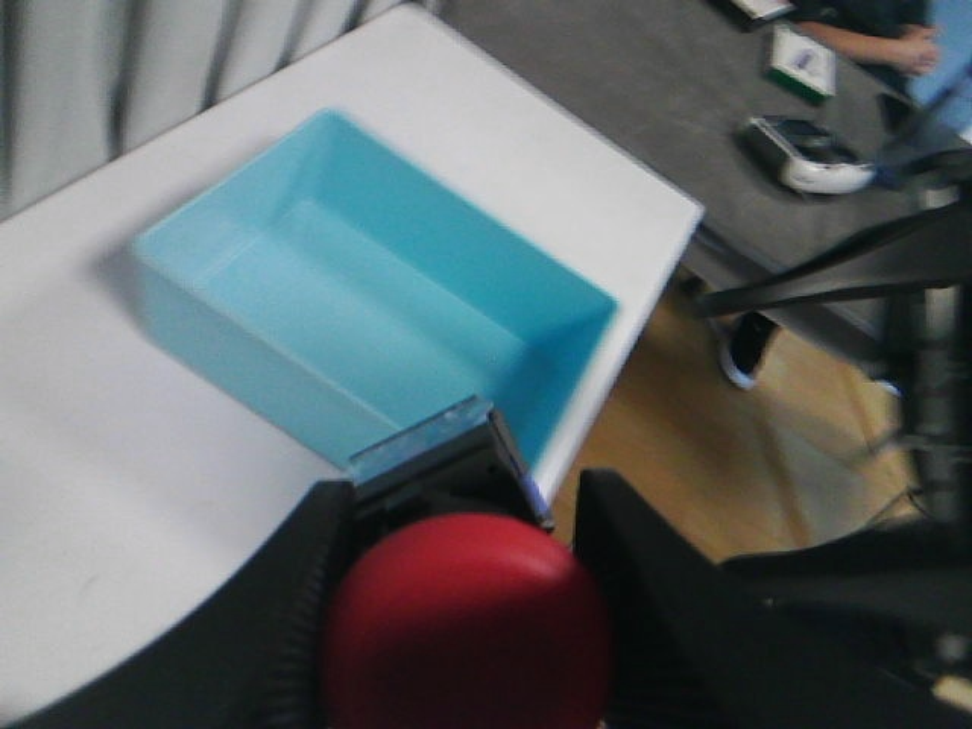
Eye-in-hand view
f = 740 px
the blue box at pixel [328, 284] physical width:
30.7 centimeters
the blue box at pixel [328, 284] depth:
66.1 centimeters
